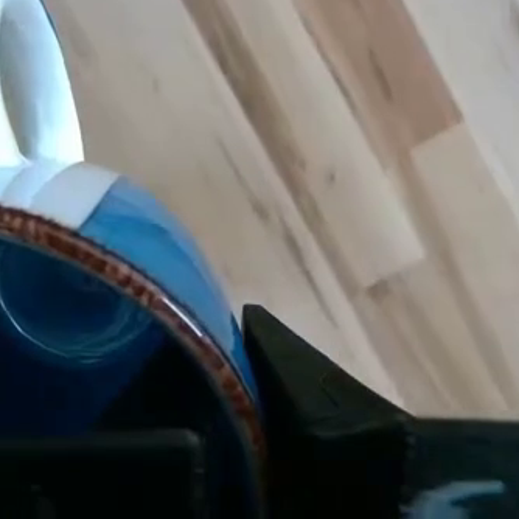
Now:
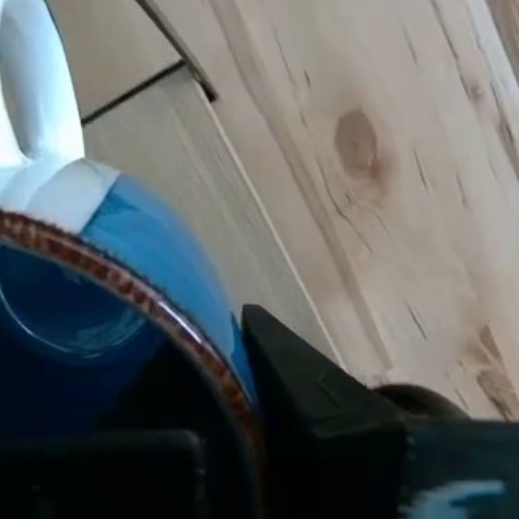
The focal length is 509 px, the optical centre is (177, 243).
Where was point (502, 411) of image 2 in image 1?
hidden
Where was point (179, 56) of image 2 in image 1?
hidden
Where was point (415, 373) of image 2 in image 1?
hidden
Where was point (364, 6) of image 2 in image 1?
[164, 149]
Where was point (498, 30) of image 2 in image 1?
[270, 162]
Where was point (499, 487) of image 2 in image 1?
on the gripper
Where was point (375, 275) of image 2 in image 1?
hidden
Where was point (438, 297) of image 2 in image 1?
hidden
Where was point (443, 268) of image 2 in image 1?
hidden
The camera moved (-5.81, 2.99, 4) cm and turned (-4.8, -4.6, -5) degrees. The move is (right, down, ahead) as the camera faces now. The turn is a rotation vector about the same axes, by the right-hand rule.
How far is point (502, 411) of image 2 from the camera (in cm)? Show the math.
Same point in image 1: hidden, so can't triangulate
Depth by eye ≈ 22.7 cm
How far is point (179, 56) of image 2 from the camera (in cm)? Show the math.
Same point in image 1: hidden, so can't triangulate
Depth by eye ≈ 22.4 cm
